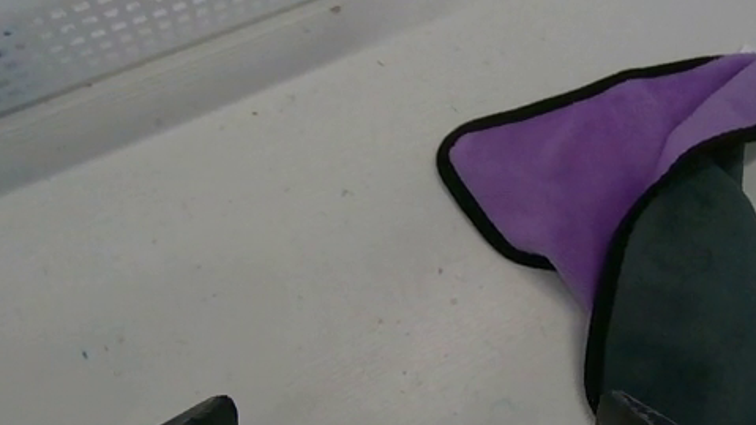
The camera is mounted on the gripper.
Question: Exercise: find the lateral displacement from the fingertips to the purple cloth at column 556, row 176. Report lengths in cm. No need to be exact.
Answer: 7 centimetres right.

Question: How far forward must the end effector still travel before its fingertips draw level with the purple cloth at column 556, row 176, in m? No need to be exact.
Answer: 0.22 metres.

